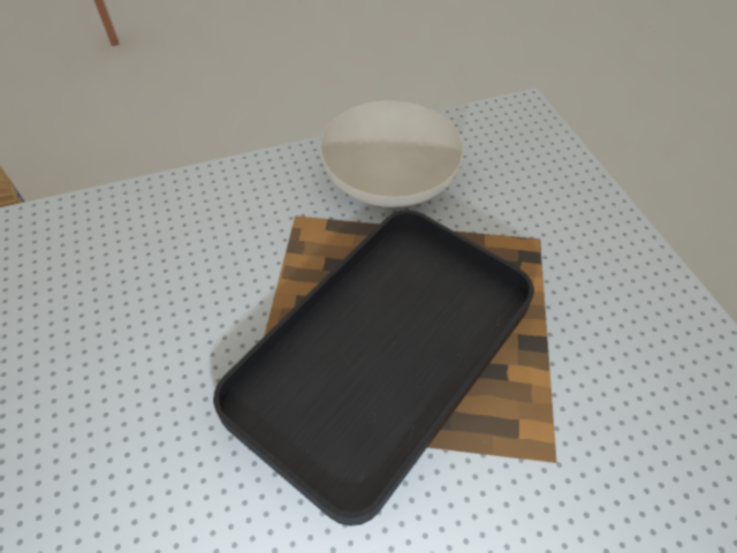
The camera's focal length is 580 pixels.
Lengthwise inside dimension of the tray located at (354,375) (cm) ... 37 centimetres
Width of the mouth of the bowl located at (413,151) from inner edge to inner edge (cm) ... 21 centimetres
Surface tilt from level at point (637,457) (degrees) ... 0 degrees
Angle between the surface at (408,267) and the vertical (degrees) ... 90 degrees
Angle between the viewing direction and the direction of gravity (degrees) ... 36 degrees
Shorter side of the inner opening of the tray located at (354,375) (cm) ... 21 centimetres
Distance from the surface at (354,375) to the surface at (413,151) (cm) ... 41 centimetres
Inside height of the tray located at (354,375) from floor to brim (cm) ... 3 centimetres
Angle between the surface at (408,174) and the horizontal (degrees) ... 0 degrees
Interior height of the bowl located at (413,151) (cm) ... 5 centimetres
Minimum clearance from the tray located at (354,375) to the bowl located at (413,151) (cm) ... 1 centimetre
